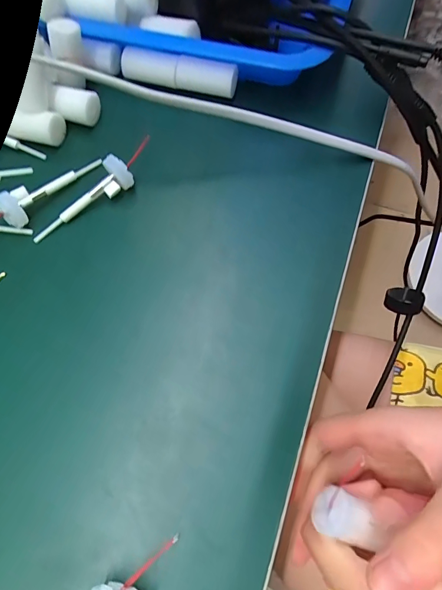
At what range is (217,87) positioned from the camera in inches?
10.29

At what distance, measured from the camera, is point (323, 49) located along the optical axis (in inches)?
9.47

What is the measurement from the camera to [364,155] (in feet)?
0.798

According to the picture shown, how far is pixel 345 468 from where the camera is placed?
0.215 metres

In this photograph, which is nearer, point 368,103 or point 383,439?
point 383,439

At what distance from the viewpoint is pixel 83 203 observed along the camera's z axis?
22.9 centimetres

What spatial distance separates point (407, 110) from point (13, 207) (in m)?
0.249

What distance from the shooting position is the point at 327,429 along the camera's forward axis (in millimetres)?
209

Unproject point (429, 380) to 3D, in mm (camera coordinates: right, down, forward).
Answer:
(199, 82, 368)

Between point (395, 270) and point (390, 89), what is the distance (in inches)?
18.76

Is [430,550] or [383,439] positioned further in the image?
[383,439]

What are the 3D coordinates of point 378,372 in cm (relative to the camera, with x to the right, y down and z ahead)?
(16.0, 7.9, 39.4)

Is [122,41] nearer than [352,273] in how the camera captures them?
Yes

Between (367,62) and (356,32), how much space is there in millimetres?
18

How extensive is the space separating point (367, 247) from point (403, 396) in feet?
1.100

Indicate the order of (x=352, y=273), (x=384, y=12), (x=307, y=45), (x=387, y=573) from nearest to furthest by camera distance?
(x=387, y=573) → (x=307, y=45) → (x=384, y=12) → (x=352, y=273)

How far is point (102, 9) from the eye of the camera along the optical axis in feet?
0.814

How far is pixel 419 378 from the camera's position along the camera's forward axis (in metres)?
0.370

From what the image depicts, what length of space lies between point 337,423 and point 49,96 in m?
0.265

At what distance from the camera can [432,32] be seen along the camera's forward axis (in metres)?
1.388

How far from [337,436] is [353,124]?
0.727ft

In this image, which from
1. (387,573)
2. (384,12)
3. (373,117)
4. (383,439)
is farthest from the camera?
(384,12)

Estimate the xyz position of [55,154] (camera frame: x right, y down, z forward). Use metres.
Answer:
(-0.109, -0.092, 0.254)
